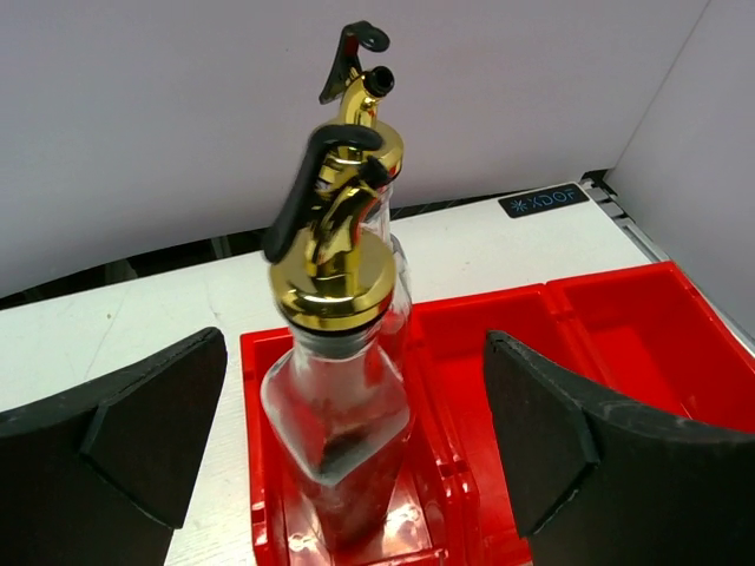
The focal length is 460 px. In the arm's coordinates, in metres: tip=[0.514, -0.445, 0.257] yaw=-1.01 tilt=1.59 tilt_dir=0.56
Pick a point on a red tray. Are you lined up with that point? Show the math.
Red tray: at (611, 327)
Where the gripper would land, going straight down: (352, 339)
Error right in the picture ≈ 0.245 m
Error up in the picture ≈ 0.170 m
Picture right, in the arm's axes = (cos(yaw), sin(yaw)) = (cos(-1.01), sin(-1.01)) = (0.532, -0.847)
Picture up, in the arm's axes = (-sin(yaw), cos(yaw)) = (0.847, 0.532)
Move = error right × picture right + error up × picture up = 0.245 × (0.532, -0.847) + 0.170 × (0.847, 0.532) = (0.274, -0.117) m
Goal = tip + move = (0.514, -0.445) + (0.274, -0.117) = (0.788, -0.562) m
Length of the move = √(0.274² + (-0.117)²) = 0.298 m
Lined up (within 0.02 m)? 0.298 ≥ 0.02, so no
